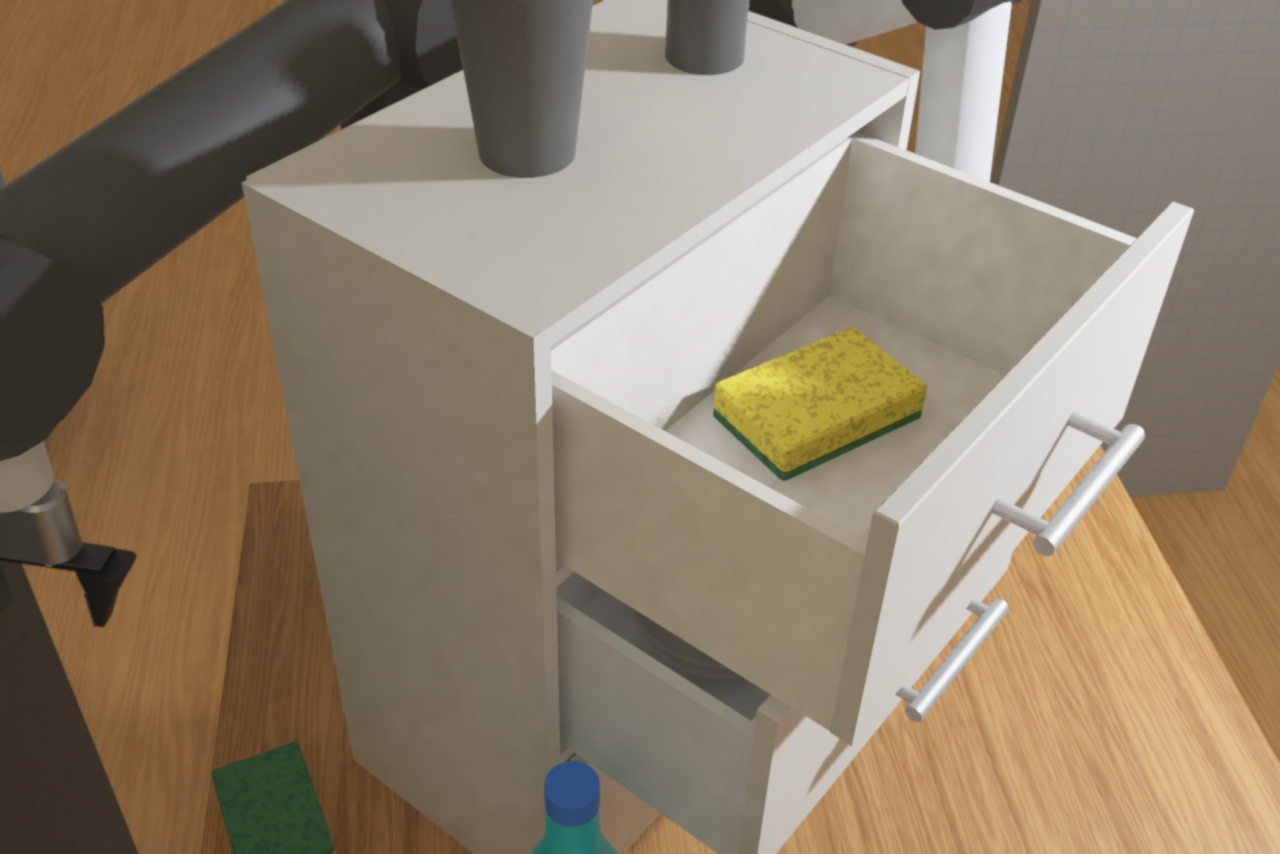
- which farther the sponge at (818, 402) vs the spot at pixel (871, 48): spot at pixel (871, 48)
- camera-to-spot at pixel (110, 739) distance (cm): 207
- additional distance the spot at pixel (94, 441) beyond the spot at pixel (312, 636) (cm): 148
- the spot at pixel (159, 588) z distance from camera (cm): 230
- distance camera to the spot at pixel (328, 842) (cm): 91
